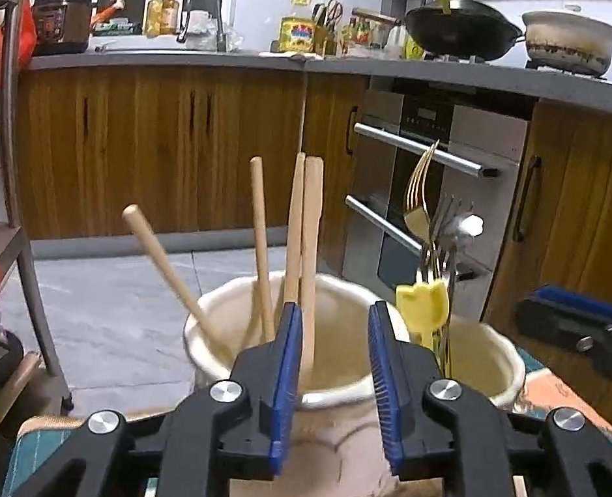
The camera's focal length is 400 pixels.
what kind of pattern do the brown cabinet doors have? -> wood grain
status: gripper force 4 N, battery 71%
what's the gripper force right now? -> 4 N
Estimate the distance between the camera and the yellow plastic utensil at x=425, y=307. Report lengths in m. -> around 0.18 m
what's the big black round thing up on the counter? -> a wok
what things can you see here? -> a cream utensil holder with wooden sticks and forks, a gripper, wooden cabinets, an oven and pans on the counter.
